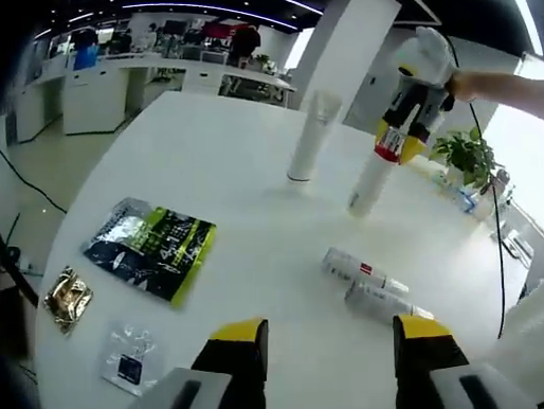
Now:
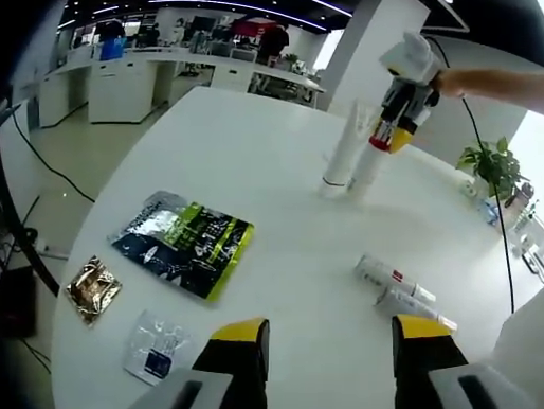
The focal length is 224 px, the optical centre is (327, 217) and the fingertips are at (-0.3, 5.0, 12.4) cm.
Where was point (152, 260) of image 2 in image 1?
[121, 266]
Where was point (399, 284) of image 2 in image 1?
[368, 277]
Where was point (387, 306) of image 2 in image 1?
[359, 300]
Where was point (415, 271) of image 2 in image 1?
[384, 263]
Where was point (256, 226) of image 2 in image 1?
[218, 226]
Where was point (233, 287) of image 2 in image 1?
[198, 289]
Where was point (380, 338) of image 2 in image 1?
[352, 332]
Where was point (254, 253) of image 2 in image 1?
[217, 253]
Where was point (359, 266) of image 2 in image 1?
[325, 260]
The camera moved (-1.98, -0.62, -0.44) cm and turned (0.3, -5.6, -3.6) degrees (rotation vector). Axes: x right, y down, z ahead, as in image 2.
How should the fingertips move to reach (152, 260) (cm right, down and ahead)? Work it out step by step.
Same point in image 1: (121, 266)
Lens distortion: too large to triangulate
Depth ≈ 17.9 cm
Right of the camera ≈ -18.3 cm
Down from the camera ≈ 4.4 cm
Offset = (right, down, depth) − fingertips = (-18.3, 4.4, 17.9) − (-0.3, 5.0, 12.4) = (-18.0, -0.6, 5.5) cm
Between the fingers? no
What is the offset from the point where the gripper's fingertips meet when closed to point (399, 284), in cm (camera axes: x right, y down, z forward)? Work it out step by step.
Same point in image 1: (368, 277)
Lens distortion: too large to triangulate
Depth ≈ 26.4 cm
Right of the camera ≈ 9.1 cm
Down from the camera ≈ 8.4 cm
Offset = (right, down, depth) − fingertips = (9.1, 8.4, 26.4) − (-0.3, 5.0, 12.4) = (9.4, 3.4, 14.0) cm
Between the fingers? no
